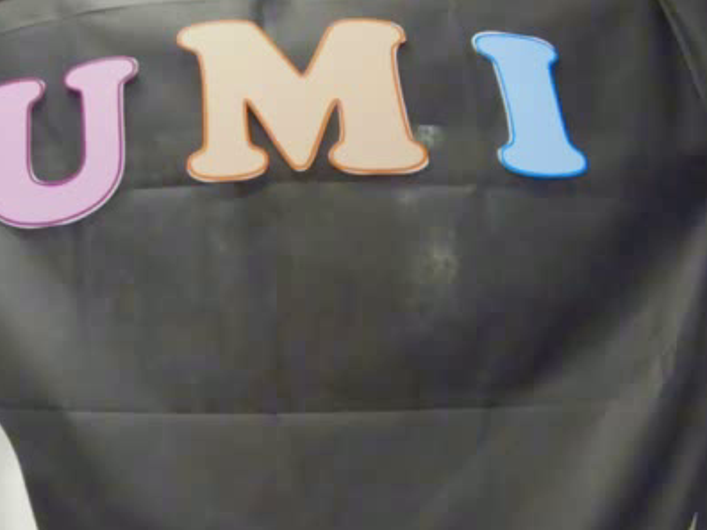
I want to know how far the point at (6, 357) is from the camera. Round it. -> 29 in.
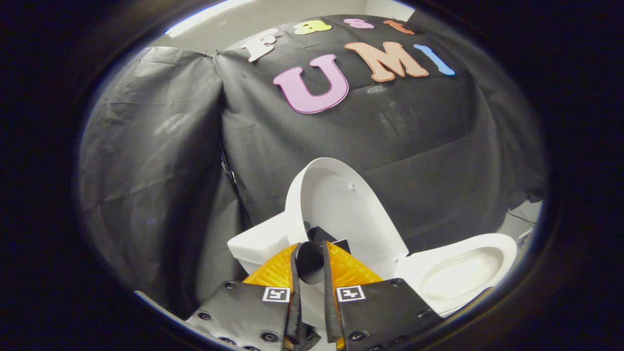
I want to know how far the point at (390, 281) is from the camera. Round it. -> 3 in.
